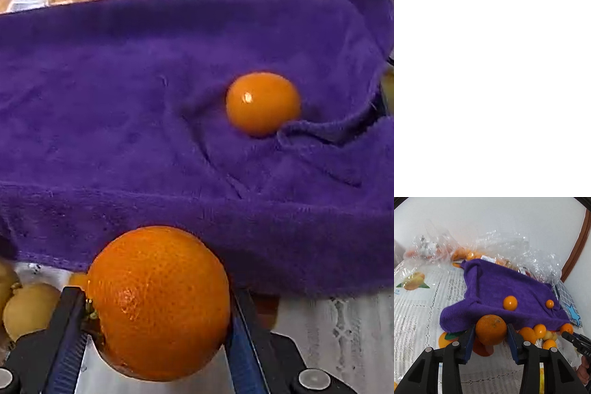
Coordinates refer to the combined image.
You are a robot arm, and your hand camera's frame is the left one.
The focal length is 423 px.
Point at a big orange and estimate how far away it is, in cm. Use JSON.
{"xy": [159, 303], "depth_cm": 10.1}
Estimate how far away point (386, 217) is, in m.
0.12
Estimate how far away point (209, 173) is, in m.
0.18
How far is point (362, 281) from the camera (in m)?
0.13
